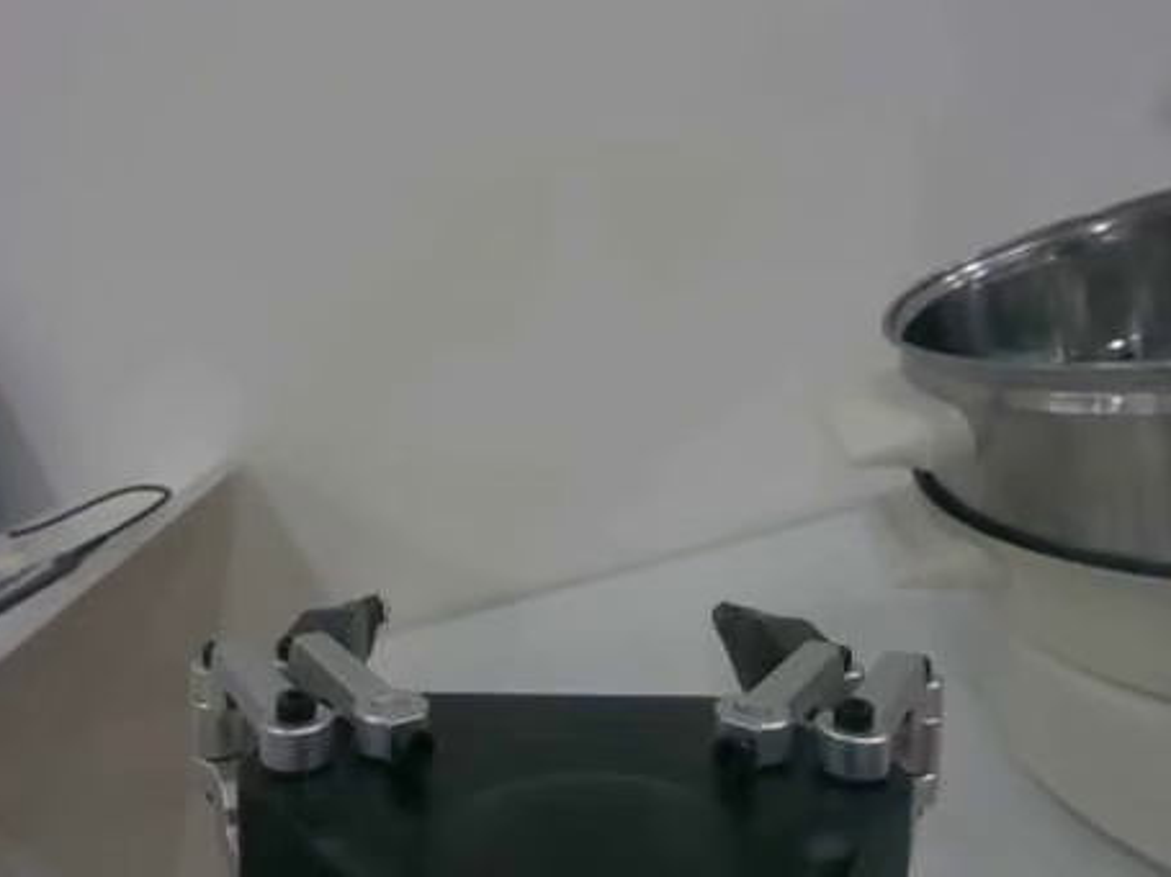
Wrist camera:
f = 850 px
The handle near column 894, row 425 is roughly 2 in across.
